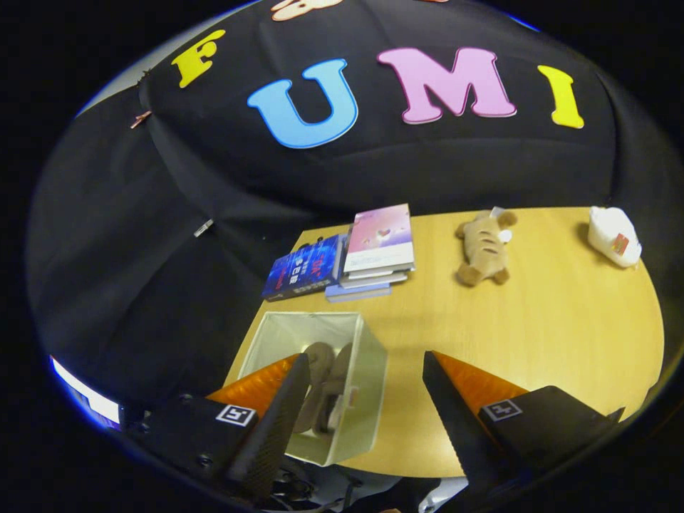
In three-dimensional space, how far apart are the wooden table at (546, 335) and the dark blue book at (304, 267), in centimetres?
Approximately 63.2 centimetres.
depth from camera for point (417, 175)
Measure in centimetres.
Approximately 68.2 centimetres.
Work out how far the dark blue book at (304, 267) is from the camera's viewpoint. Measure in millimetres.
Approximately 663 millimetres.
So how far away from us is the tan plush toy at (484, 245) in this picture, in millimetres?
Approximately 459 millimetres.
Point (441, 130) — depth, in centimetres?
Approximately 53.8 centimetres.
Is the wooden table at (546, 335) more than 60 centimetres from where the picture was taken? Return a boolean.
False
